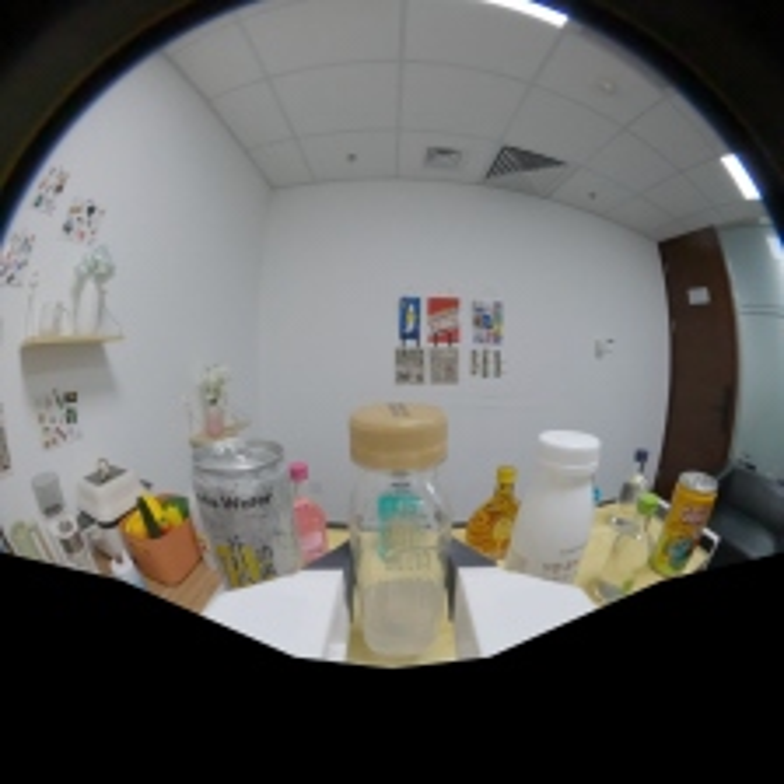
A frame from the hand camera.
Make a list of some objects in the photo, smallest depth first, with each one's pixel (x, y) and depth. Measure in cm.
- white tissue box: [498, 610], 6.3 cm
- white tissue box: [302, 614], 6.4 cm
- silver soda water can: [243, 491], 12.2 cm
- white plastic bottle: [554, 519], 14.0 cm
- pink bottle: [313, 537], 25.1 cm
- amber glass bottle: [491, 530], 25.4 cm
- brown basket: [169, 558], 47.0 cm
- white flower vase: [215, 414], 122.9 cm

